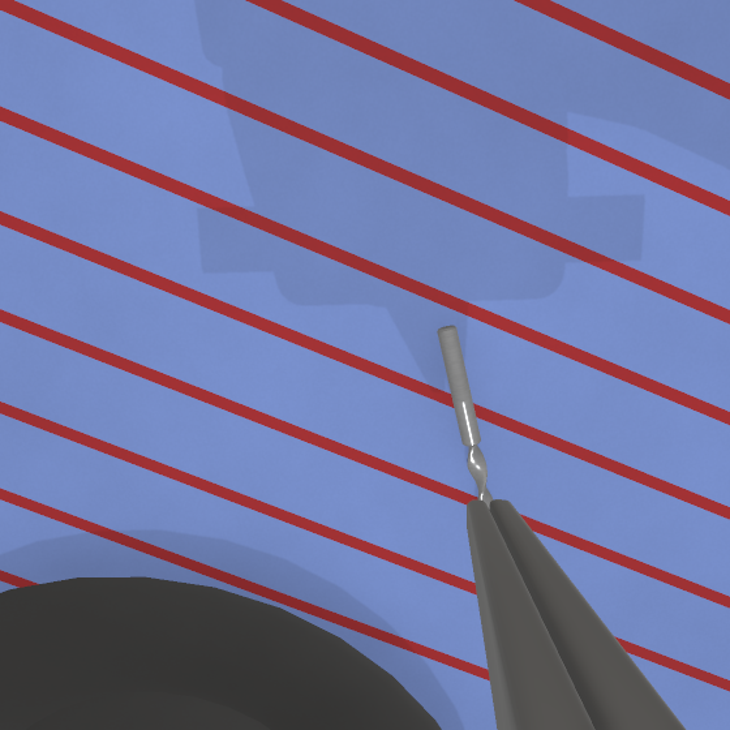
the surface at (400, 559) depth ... 6.5 inches
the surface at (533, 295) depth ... 5.9 inches
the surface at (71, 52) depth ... 5.5 inches
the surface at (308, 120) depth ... 5.6 inches
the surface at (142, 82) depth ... 5.5 inches
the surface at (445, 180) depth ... 5.7 inches
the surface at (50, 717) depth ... 6.7 inches
